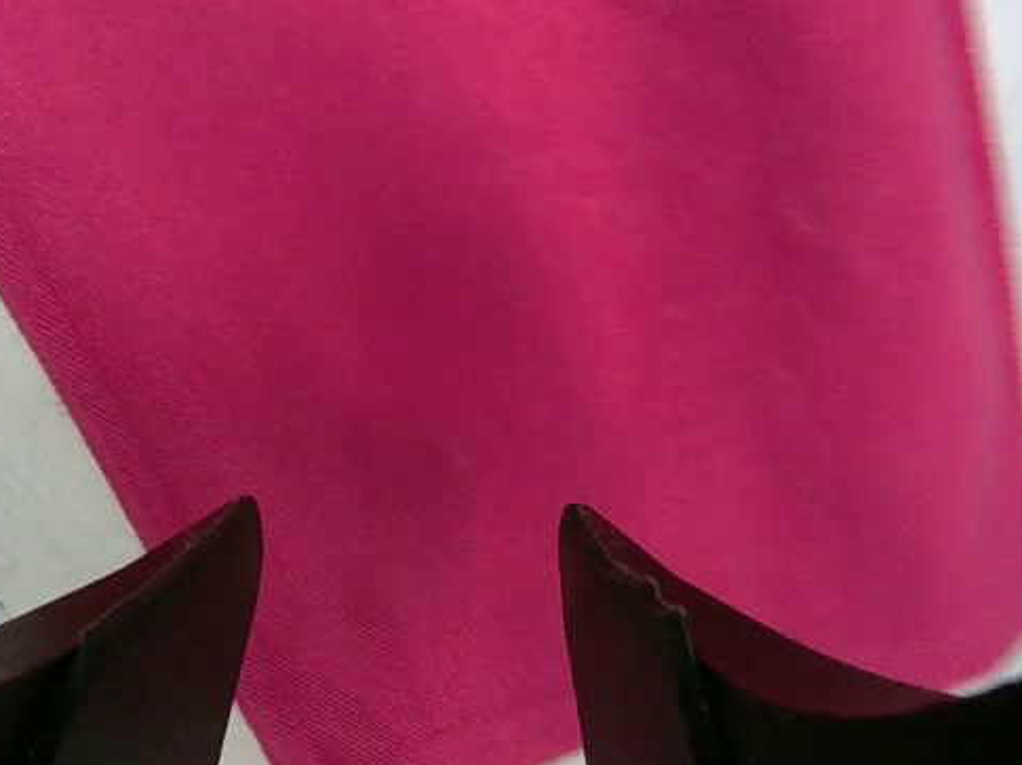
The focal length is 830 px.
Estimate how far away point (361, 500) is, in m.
0.204
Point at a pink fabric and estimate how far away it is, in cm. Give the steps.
Position in the image: (422, 230)
Edges: (60, 388), (998, 222)
Apparent span = √((998 - 60)² + (388 - 222)²) = 953 px
Real span ≈ 21.5 cm
Distance = focal length · real span / apparent span = 830 · 21.5 / 953 = 18.7 cm
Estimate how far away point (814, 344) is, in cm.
18.7
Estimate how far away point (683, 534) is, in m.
0.205
